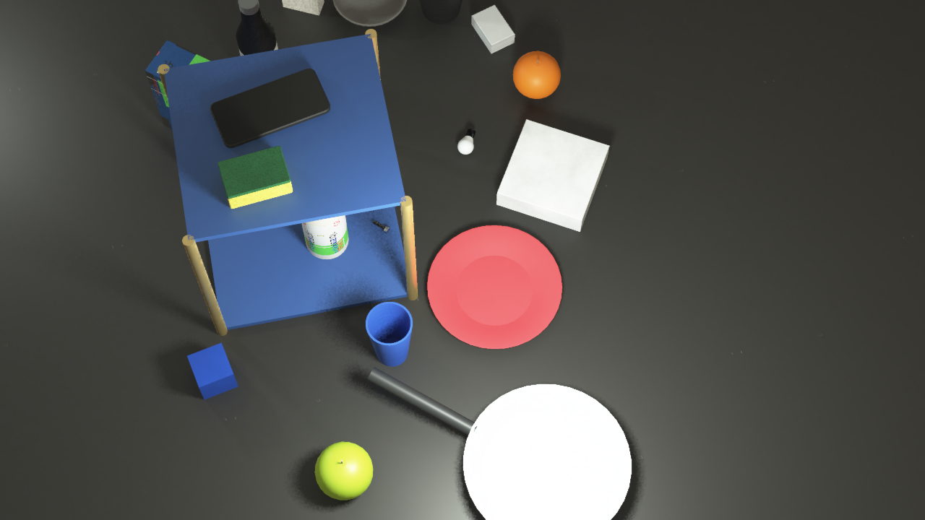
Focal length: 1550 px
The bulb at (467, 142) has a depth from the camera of 2.44 m.
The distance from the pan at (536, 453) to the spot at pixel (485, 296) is 0.26 m.
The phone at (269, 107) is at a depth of 2.12 m.
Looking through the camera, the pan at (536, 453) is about 2.25 m away.
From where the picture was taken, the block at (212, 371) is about 2.25 m away.
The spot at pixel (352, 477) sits 2.17 m from the camera.
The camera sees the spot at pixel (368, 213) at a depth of 2.41 m.
